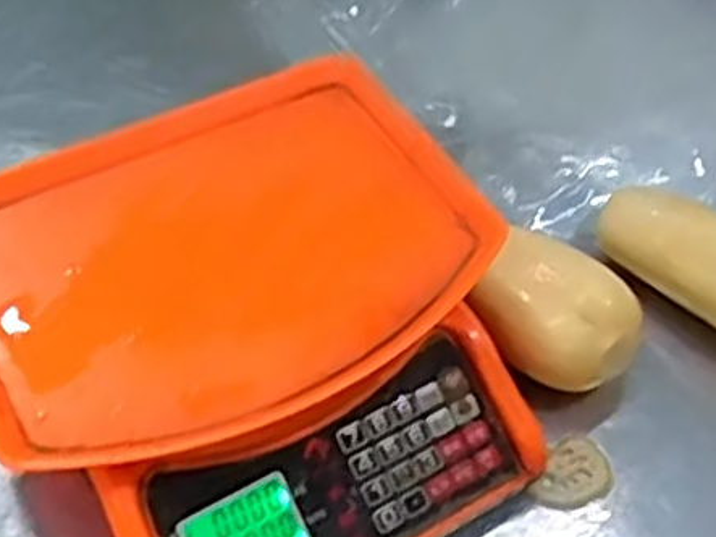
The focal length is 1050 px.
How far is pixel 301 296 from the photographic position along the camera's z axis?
1.909 feet

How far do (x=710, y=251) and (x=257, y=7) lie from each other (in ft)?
1.452

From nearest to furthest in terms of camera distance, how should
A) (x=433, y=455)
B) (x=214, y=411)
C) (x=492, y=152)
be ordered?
1. (x=214, y=411)
2. (x=433, y=455)
3. (x=492, y=152)

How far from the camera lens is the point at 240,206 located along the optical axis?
0.628m

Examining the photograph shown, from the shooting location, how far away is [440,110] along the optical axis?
0.789 meters

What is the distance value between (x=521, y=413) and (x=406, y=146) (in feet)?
0.570

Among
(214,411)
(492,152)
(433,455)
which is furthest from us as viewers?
(492,152)

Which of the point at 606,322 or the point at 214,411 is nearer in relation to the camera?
the point at 214,411

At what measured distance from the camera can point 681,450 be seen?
0.659 metres

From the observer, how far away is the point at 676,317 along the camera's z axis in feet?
2.240

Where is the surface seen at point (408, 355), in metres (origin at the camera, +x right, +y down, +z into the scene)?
(0.028, 0.047, 0.576)

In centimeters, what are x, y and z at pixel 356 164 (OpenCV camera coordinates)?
(-0.1, -6.3, 63.2)

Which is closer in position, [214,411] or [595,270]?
[214,411]

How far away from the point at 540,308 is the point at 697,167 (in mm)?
204

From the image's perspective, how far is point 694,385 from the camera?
2.272ft

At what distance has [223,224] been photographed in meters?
0.621

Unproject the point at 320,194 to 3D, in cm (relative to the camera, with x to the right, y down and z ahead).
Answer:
(-2.2, -4.4, 62.6)

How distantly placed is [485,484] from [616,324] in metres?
0.120

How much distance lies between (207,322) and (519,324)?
0.186 meters

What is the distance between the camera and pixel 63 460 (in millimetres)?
504

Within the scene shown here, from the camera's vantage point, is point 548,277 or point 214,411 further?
point 548,277

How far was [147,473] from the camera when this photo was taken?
1.743 ft

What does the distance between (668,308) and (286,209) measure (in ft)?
0.859
